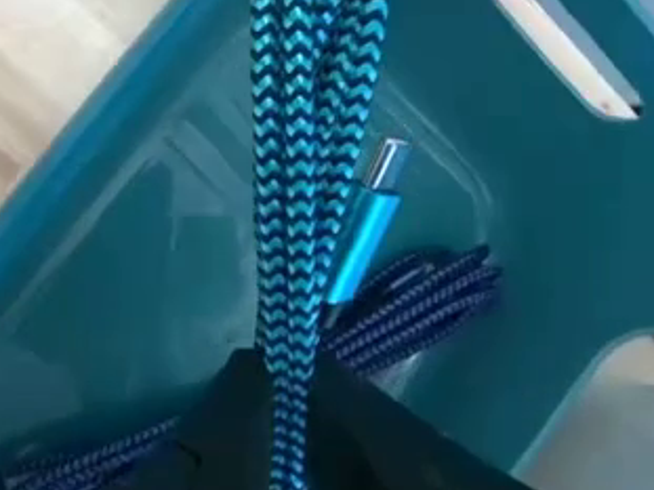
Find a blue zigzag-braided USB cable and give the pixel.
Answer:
(295, 156)

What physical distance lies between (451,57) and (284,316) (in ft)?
0.371

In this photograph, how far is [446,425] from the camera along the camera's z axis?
204 millimetres

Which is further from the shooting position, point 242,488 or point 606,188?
point 606,188

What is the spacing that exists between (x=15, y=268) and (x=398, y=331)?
0.359ft

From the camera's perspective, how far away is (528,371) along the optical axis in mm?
198

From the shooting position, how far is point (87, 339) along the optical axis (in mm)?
179

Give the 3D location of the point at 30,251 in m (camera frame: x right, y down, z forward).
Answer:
(-0.074, 0.001, 0.162)

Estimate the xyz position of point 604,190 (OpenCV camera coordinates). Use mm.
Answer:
(71, -14, 191)

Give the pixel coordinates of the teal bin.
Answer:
(642,238)

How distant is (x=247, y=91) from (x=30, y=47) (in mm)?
59

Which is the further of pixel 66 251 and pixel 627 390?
pixel 627 390

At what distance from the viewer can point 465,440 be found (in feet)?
0.649

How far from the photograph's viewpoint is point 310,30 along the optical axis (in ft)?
0.296

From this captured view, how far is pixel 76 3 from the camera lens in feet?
0.567

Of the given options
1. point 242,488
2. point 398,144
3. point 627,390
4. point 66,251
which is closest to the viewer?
point 242,488

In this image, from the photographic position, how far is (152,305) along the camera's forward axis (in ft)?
0.605

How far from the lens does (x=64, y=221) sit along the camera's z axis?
0.169 meters

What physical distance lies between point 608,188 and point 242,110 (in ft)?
0.321
